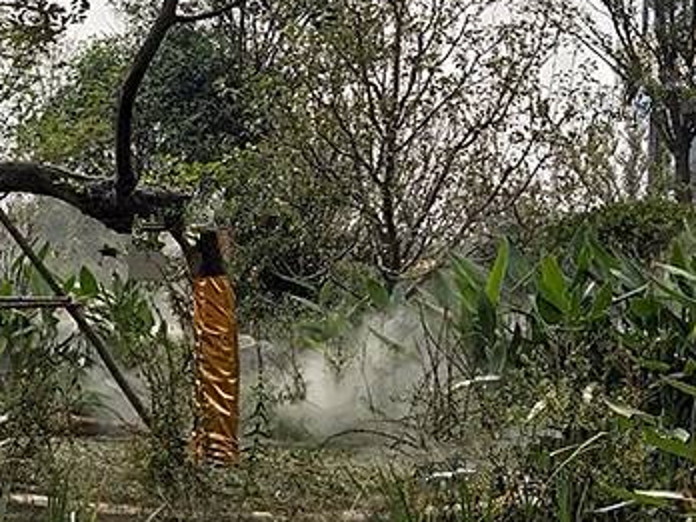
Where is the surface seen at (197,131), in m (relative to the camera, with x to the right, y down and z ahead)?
(-1.74, -1.50, 17.58)

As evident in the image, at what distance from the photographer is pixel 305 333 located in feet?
26.4

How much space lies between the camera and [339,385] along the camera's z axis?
7.62 m

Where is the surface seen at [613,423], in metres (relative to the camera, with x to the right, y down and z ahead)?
(0.86, 0.53, 5.14)

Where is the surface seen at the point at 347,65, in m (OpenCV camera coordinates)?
(-0.01, -1.29, 10.13)

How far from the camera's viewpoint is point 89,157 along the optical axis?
1270 centimetres

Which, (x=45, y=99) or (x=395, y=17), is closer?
(x=395, y=17)

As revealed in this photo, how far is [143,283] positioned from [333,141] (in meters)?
2.86

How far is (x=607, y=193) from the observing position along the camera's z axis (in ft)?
40.1

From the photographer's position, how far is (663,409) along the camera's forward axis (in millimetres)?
5626

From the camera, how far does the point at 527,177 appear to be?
10.7 meters

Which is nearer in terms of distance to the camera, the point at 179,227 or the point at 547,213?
the point at 179,227

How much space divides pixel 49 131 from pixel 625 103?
24.6ft

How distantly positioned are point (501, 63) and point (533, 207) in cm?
123

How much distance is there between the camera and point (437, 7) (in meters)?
10.2

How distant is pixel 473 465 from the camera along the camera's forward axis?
570 centimetres

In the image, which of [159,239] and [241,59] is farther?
[241,59]

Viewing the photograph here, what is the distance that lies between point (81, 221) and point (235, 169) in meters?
3.91

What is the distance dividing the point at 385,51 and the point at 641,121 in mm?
7743

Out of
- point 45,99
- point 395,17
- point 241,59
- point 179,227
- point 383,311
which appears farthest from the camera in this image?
point 241,59

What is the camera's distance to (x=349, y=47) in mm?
10029

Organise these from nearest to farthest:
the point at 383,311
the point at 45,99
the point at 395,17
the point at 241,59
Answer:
1. the point at 383,311
2. the point at 395,17
3. the point at 45,99
4. the point at 241,59

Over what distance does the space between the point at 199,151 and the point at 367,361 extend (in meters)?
9.92
